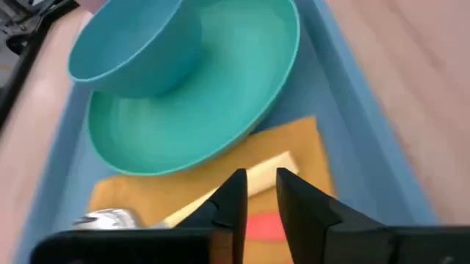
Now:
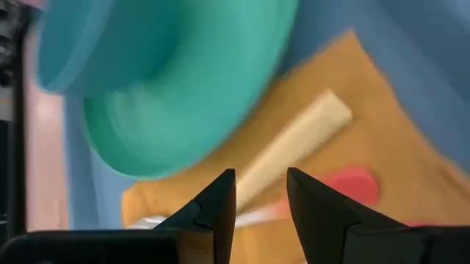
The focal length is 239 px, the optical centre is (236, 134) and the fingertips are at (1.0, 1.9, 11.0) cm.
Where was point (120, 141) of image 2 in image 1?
[112, 137]
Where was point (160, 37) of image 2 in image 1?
[179, 69]
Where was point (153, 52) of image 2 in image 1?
[169, 77]
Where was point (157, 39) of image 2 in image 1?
[176, 70]
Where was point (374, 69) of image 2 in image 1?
[319, 143]
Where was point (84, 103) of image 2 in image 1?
[93, 94]
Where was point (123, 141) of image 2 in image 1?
[114, 138]
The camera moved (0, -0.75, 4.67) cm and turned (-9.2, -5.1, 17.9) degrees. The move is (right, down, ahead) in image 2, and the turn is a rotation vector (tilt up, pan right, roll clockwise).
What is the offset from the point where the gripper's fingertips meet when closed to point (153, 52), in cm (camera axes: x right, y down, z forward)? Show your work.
Match in image 1: (169, 77)
Lens distortion: small
Corrected for the turn = (169, 77) rotated by (9.2, 5.1, -17.9) degrees = (168, 58)
Shift in x = 168 - 153 = 15 px
Pixels from centre = 168 - 236 = -68 px
Depth = (focal length * move right - pixels from centre * move ahead) / shift = (239 * 0 - (-68) * 4.67) / 15 = (0 - (-317.56)) / 15 = 317.56 / 15 = 21.2 cm
Right of the camera: about -7.5 cm
Down from the camera: about -7.4 cm
Offset = (right, down, depth) - fingertips = (-7.5, -7.4, 21.2) - (1.0, 1.9, 11.0) = (-8.5, -9.3, 10.2) cm
Is that point where the fingertips would close? no
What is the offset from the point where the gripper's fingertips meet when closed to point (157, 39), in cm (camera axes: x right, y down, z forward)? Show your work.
Match in image 1: (176, 70)
Lens distortion: small
Corrected for the turn = (176, 70) rotated by (9.2, 5.1, -17.9) degrees = (172, 49)
Shift in x = 172 - 157 = 15 px
Pixels from centre = 172 - 236 = -64 px
Depth = (focal length * move right - pixels from centre * move ahead) / shift = (239 * 0 - (-64) * 4.67) / 15 = (0 - (-298.88)) / 15 = 298.88 / 15 = 19.9 cm
Right of the camera: about -6.7 cm
Down from the camera: about -8.0 cm
Offset = (right, down, depth) - fingertips = (-6.7, -8.0, 19.9) - (1.0, 1.9, 11.0) = (-7.7, -9.9, 8.9) cm
Is that point where the fingertips would close? no
